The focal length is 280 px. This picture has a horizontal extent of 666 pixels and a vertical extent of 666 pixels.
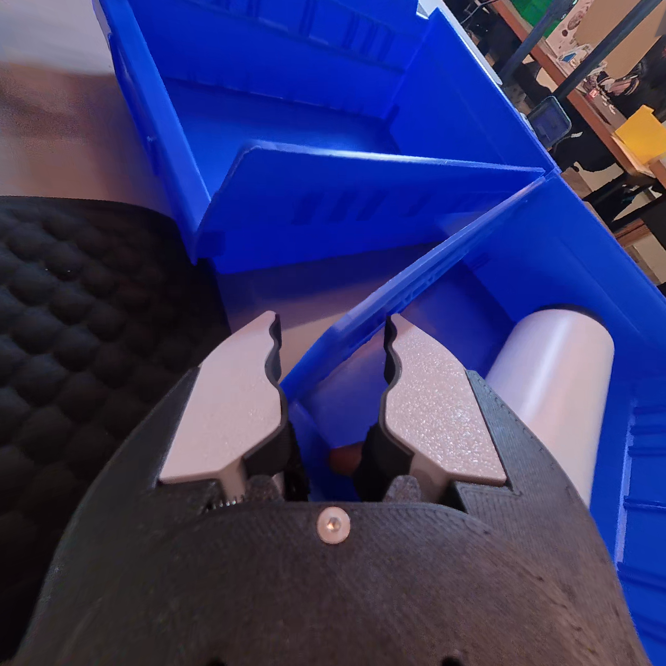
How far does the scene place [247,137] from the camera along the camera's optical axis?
0.785 ft

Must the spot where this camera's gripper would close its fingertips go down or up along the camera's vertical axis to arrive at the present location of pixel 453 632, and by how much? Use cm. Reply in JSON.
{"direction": "down", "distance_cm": 5.0}

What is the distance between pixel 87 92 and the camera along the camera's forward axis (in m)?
0.189

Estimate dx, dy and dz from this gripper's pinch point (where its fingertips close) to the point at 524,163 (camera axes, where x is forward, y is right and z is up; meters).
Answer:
(0.107, 0.174, 0.145)

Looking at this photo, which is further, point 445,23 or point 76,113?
point 445,23

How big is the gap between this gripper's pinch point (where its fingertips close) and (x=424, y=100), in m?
0.315

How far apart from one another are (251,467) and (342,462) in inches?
2.93

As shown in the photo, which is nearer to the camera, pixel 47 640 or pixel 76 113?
pixel 47 640

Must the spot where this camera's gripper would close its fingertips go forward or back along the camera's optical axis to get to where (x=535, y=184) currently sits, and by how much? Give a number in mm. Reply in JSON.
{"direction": "forward", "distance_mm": 65}

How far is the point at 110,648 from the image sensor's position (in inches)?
1.47

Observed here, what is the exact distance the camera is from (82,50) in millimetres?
200

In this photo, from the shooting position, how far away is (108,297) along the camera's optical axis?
0.432 ft

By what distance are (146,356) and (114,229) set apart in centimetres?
7.2

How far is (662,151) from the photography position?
112.8 cm

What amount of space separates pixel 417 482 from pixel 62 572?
0.068 meters

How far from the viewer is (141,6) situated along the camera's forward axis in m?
0.185

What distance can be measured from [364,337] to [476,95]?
0.961 ft

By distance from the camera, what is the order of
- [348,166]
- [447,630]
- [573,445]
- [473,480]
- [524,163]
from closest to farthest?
[447,630]
[473,480]
[348,166]
[573,445]
[524,163]

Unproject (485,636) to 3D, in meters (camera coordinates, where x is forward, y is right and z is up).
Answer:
(0.039, 0.021, -0.042)

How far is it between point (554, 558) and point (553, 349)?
0.593ft

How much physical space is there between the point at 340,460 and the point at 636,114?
185.5cm

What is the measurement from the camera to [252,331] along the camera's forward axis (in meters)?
0.110

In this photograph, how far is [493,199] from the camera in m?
0.240

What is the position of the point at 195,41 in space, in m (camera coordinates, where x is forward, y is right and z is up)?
(0.213, -0.105, 0.222)

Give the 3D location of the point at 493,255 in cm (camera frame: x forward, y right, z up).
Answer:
(29.0, 16.6, 8.0)

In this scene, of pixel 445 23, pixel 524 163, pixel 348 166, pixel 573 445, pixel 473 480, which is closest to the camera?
pixel 473 480

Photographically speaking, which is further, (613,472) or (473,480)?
(613,472)
